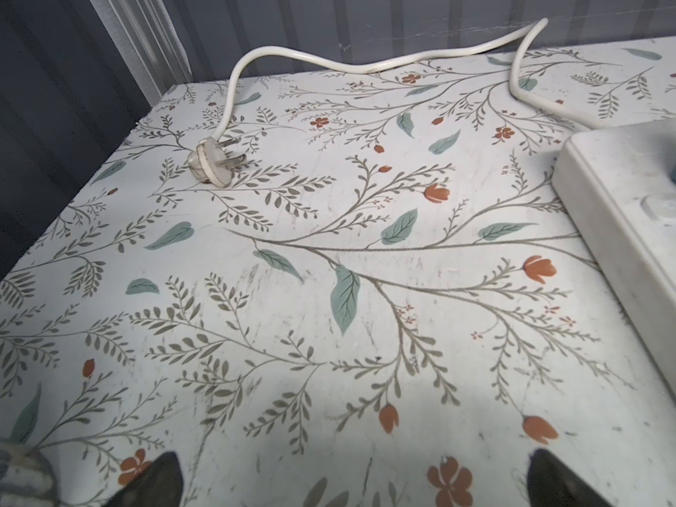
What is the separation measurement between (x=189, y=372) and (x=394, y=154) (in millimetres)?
183

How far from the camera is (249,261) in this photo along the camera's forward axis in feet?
0.690

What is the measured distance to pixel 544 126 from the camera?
24.0cm

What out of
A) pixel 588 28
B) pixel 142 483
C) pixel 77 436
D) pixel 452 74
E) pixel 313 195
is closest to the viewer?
pixel 142 483

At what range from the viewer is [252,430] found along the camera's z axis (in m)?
0.147

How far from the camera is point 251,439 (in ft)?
0.473

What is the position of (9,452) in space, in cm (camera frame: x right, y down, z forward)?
(-12.8, 7.3, 13.8)

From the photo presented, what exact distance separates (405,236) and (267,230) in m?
0.087

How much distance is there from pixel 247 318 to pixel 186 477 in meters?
0.070

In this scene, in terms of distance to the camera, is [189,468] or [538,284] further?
[538,284]

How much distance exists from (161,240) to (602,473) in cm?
25.6

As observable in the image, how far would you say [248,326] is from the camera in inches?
7.13

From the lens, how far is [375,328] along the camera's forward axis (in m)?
0.166

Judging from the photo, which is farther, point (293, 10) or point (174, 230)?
point (293, 10)

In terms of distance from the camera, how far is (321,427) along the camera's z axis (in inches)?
5.59

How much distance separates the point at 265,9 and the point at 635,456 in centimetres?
44.0

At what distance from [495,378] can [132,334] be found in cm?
18.4

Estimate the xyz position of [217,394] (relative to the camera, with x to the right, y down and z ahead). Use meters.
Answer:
(-0.055, 0.061, 0.160)

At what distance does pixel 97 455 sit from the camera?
0.153m

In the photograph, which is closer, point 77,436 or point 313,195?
point 77,436

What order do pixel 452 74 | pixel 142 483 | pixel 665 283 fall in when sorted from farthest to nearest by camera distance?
pixel 452 74 > pixel 665 283 > pixel 142 483

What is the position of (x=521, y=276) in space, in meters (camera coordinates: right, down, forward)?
(0.092, 0.011, 0.169)

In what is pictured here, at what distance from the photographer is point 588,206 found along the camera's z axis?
16.7cm
